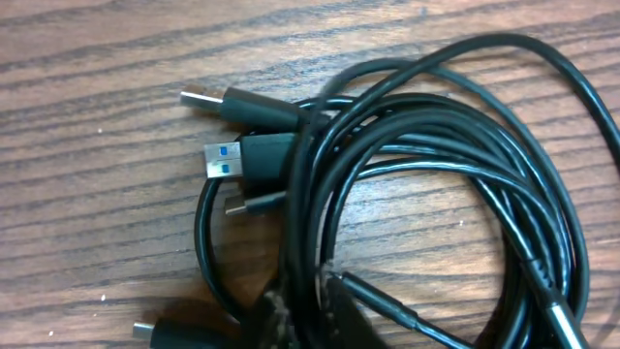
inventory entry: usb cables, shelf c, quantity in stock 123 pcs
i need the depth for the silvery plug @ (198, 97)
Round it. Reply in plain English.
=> Its depth is about 11 cm.
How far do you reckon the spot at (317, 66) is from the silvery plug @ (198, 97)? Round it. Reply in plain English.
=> About 5 cm.
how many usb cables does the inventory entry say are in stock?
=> the entry lists 123 pcs in stock.
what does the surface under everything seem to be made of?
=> it looks like wood, or something with a wood-grain finish.
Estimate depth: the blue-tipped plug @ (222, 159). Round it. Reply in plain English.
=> 11 cm.
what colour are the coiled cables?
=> the cables are black.
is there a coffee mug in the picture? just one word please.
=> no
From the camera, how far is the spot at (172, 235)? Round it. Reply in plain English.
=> I'd estimate 11 cm.
